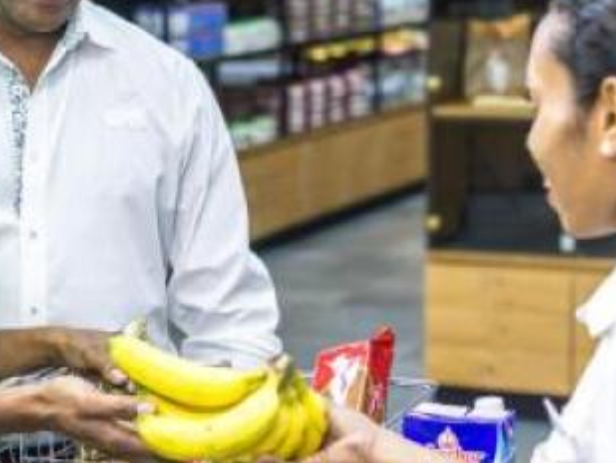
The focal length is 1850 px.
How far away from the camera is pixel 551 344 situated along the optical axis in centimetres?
636

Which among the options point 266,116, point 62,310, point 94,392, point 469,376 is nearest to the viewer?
point 94,392

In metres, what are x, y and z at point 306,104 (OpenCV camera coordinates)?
(-0.01, -0.70, 10.26)

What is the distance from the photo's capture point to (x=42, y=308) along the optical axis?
2.49 metres

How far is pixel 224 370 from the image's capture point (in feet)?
6.19

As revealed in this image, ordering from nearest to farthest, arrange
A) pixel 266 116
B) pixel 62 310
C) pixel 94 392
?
pixel 94 392 < pixel 62 310 < pixel 266 116

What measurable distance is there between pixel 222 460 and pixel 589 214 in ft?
1.48

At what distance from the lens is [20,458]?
2.11 meters

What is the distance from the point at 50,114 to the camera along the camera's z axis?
254cm

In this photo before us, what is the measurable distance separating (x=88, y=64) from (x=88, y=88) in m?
0.04

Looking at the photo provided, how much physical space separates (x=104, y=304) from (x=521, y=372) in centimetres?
405

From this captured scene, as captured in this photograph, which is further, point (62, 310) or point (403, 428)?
point (62, 310)

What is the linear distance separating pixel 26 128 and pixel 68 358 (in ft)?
1.27

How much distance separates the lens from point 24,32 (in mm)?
2550

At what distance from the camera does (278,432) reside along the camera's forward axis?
5.90 feet

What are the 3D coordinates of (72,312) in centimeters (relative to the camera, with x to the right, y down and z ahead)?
(-32, 11, 250)

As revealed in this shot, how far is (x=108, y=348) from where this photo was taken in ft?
7.17

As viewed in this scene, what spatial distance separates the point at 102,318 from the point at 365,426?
0.75 m

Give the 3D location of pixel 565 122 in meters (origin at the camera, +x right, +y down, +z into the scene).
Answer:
(0.22, -0.09, 1.59)

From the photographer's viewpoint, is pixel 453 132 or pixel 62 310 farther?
pixel 453 132

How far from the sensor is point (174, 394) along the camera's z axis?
1872mm

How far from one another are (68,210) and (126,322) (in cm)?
18

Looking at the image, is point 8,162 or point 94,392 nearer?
point 94,392
